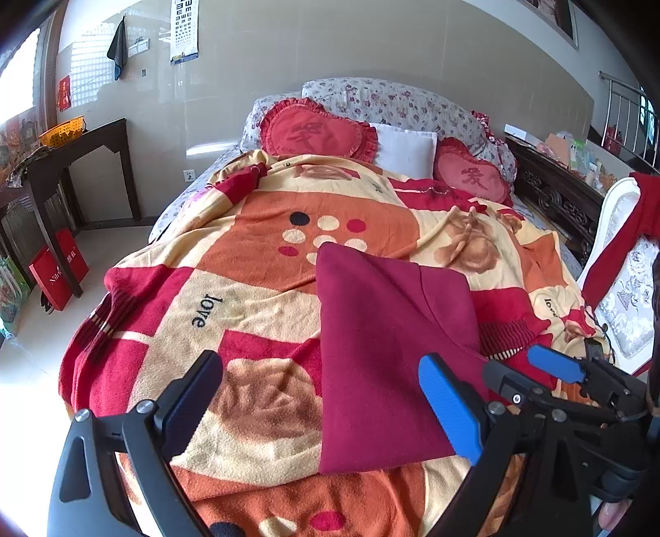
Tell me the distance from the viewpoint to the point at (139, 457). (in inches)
1.8 in
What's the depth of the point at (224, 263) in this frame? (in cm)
35.0 cm
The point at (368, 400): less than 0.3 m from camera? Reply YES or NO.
YES
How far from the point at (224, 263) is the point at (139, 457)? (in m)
0.326 m
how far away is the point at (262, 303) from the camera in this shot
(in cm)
32.5 cm
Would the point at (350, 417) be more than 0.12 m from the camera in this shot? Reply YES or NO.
YES
